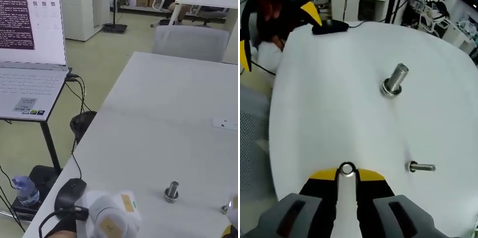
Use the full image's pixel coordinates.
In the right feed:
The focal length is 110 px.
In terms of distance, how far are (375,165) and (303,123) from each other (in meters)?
0.13

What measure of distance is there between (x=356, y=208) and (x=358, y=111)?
0.525ft

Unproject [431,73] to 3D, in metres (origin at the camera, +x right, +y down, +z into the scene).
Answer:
(0.203, -0.122, 0.248)

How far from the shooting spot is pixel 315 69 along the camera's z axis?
20.8 cm

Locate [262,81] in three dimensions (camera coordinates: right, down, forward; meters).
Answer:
(-0.658, -0.272, 0.549)

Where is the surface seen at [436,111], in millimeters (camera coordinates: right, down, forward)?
(175, -17, 209)

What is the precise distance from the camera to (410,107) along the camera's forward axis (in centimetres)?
20.1

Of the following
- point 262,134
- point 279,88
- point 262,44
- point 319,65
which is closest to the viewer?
point 262,134

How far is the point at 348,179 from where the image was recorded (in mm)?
151

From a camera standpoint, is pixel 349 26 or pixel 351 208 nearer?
pixel 351 208

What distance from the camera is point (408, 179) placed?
0.522ft

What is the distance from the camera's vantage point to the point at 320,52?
22.7 centimetres

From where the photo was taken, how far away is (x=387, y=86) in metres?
0.19

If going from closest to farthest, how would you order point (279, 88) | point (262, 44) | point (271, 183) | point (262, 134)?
point (271, 183) < point (262, 134) < point (279, 88) < point (262, 44)

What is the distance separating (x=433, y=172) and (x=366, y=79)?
224 mm

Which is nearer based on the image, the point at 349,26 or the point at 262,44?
the point at 349,26

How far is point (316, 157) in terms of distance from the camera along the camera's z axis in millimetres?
156

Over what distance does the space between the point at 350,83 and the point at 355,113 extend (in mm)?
61

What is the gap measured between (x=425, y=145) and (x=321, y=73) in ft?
0.79

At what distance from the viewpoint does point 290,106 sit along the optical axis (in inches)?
6.94

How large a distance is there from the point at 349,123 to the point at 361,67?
123 millimetres

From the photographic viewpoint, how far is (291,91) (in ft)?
0.61

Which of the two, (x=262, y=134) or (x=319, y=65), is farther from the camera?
(x=319, y=65)
